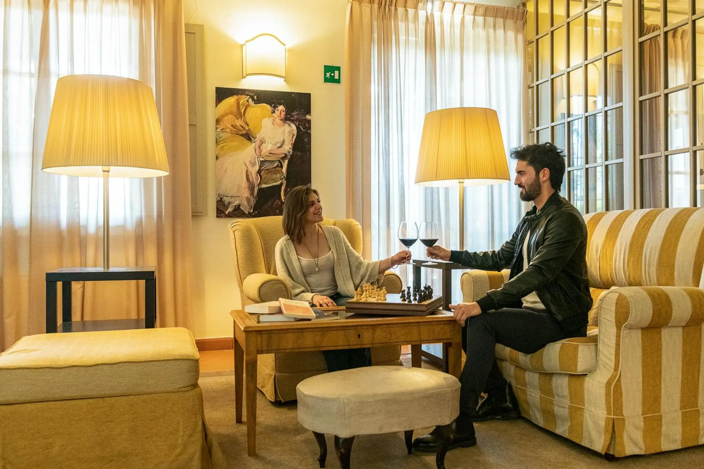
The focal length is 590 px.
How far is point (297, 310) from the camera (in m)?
2.199
